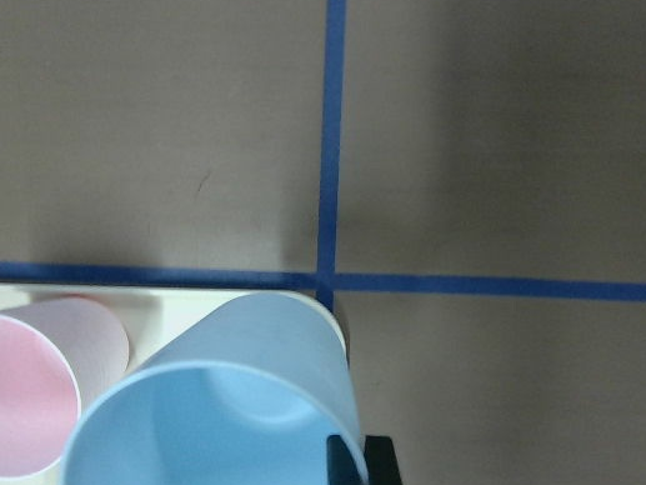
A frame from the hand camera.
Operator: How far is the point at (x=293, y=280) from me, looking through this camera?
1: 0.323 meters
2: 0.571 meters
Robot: 1
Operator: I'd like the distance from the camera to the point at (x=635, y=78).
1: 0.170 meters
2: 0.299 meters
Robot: 2
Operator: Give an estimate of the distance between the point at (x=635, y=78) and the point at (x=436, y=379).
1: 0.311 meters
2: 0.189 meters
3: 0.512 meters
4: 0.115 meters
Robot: 2
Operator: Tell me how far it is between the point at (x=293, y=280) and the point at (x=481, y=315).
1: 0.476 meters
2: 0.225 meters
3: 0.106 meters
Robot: 3
